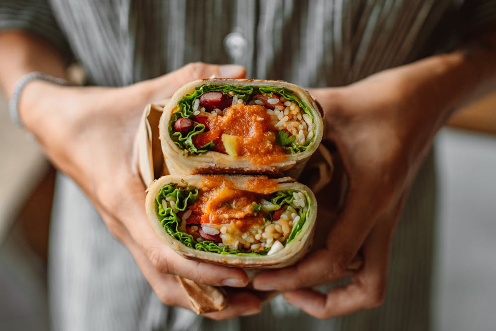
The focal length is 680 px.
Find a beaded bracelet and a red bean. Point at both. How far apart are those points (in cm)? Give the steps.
Beaded bracelet: pixel (21, 87), depth ≈ 41.2 cm
Red bean: pixel (215, 100), depth ≈ 31.1 cm
Offset across the image ≈ 12.4 cm
Depth offset = 41.2 − 31.1 = 10.1 cm
Distance = √(offset across the image² + depth offset²) = √(12.4² + 10.1²) = 16.0 cm
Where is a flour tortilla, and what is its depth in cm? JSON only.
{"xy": [236, 259], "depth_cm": 30.8}
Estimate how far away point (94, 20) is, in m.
0.406
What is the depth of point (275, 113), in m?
0.317
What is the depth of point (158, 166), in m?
0.344
